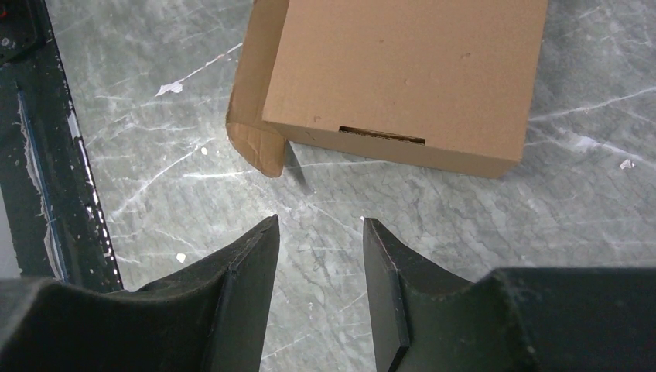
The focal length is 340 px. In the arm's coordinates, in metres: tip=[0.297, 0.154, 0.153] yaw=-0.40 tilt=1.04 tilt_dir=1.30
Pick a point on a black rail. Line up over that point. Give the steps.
Black rail: pixel (30, 156)
Going straight down, the gripper lands at: (366, 231)
Error right in the picture ≈ -0.387 m
Error up in the picture ≈ 0.087 m
Picture right, in the arm's axes = (cos(yaw), sin(yaw)) = (cos(-0.40), sin(-0.40)) = (0.921, -0.389)
Picture up, in the arm's axes = (-sin(yaw), cos(yaw)) = (0.389, 0.921)
Move = error right × picture right + error up × picture up = -0.387 × (0.921, -0.389) + 0.087 × (0.389, 0.921) = (-0.323, 0.231) m
Goal = tip + move = (0.297, 0.154) + (-0.323, 0.231) = (-0.026, 0.385) m
Length of the move = √((-0.323)² + 0.231²) = 0.397 m
Lined up to begin with (within 0.02 m)? 0.397 ≥ 0.02, so no
